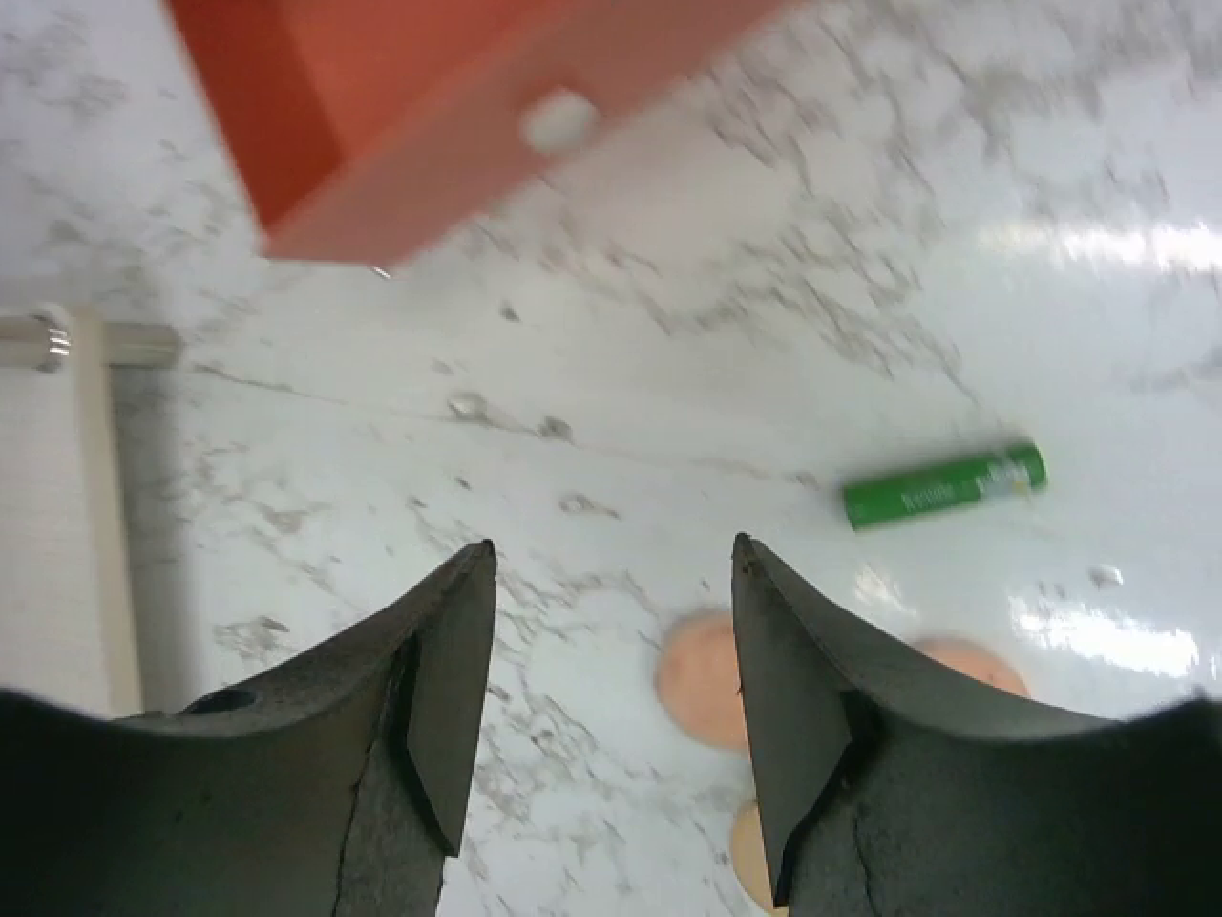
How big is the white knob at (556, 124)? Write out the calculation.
Actual size: about 2.1 cm
Opposite edges: (533, 149), (584, 97)
Size in the image = sqrt((584 - 533)^2 + (149 - 97)^2) = 73 px
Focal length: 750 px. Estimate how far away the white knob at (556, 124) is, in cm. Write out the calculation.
Depth = focal length * actual size / size in the image = 750 * 2.1 / 73 = 21.6 cm
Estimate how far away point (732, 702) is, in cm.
31.1
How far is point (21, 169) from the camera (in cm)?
45.9
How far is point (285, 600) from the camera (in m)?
0.419
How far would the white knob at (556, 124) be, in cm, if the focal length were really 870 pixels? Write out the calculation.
Depth = focal length * actual size / size in the image = 870 * 2.1 / 73 = 25.0 cm
